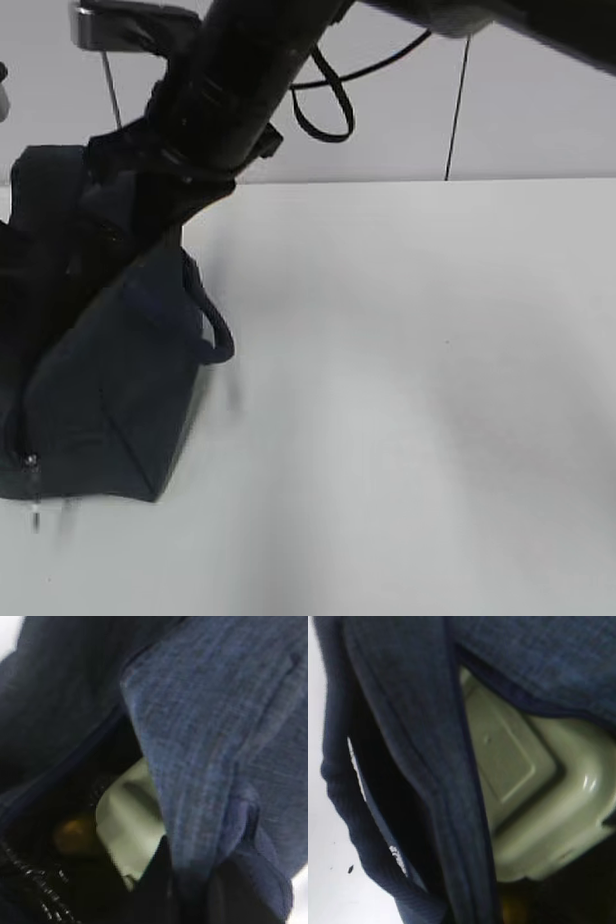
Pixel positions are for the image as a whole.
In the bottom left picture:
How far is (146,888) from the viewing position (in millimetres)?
88

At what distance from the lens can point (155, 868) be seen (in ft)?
0.314

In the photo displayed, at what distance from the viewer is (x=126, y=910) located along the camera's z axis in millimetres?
82

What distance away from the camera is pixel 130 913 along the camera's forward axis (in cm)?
8.1

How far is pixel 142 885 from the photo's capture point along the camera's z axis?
9.0 cm

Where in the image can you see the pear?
(71,832)

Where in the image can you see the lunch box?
(129,818)

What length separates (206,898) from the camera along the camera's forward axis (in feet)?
0.284
